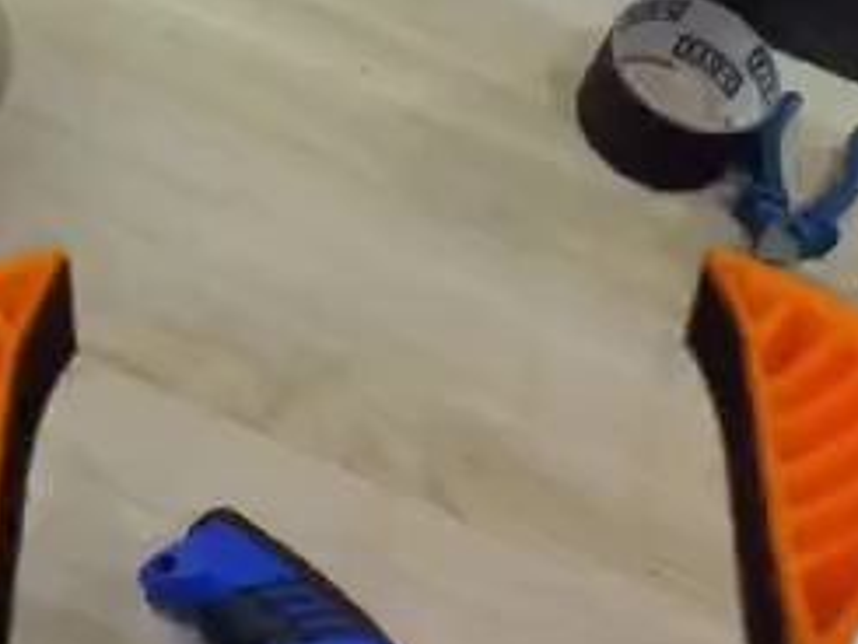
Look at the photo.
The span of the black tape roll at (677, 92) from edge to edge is 7.7 centimeters.
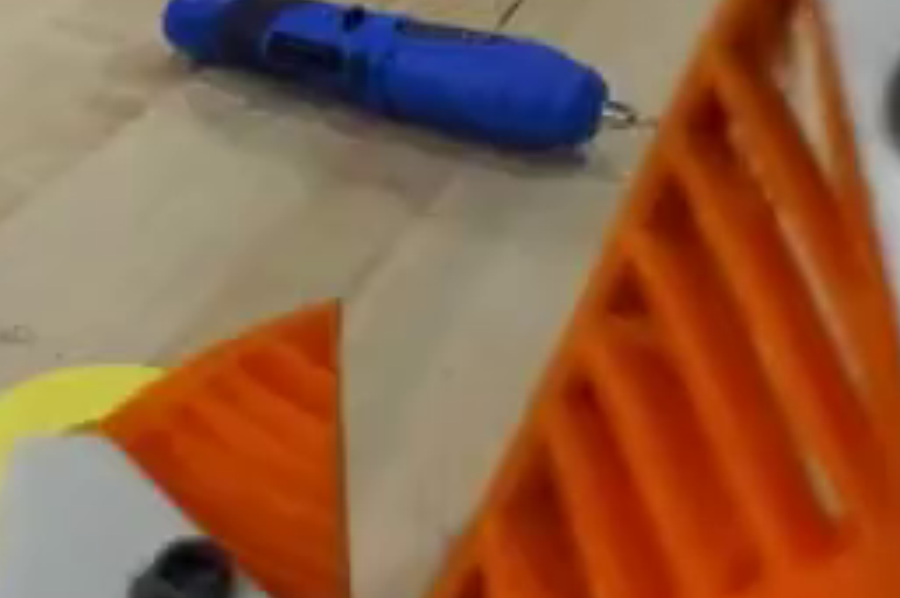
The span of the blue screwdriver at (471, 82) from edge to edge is 4.3 centimeters.
